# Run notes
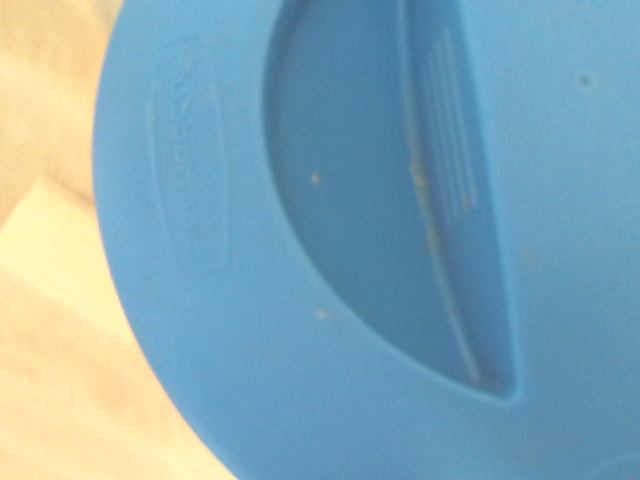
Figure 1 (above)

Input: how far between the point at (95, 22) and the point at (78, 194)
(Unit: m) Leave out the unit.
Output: 0.098
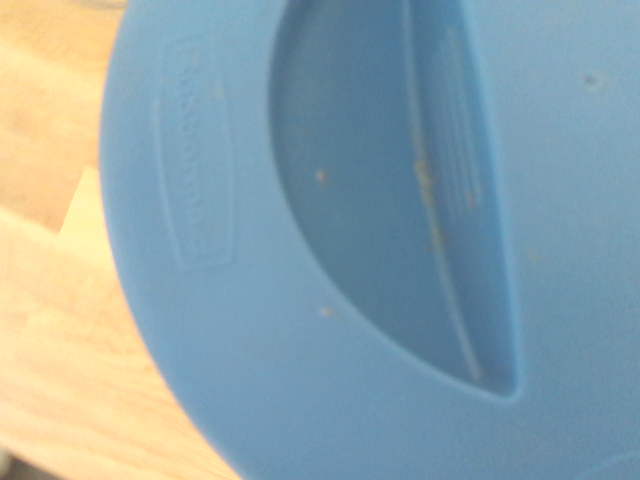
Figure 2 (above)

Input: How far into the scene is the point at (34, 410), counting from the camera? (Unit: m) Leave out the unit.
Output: 0.399
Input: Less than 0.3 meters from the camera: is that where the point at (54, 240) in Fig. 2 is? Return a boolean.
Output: false
